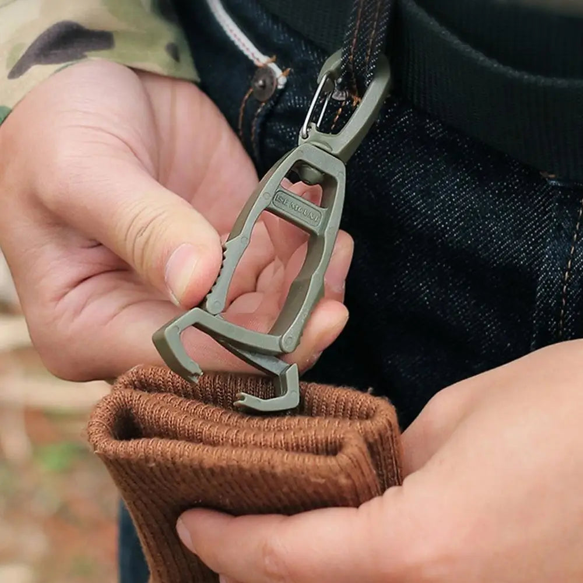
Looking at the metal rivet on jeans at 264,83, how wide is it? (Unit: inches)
0.3 in
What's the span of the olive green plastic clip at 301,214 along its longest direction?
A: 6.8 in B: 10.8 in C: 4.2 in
C
